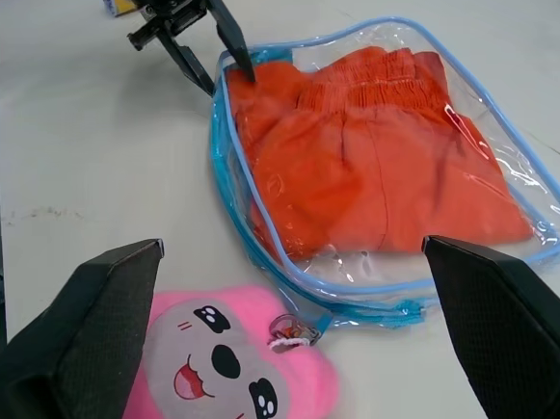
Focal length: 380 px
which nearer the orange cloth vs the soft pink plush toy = soft pink plush toy
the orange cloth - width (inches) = 6.5
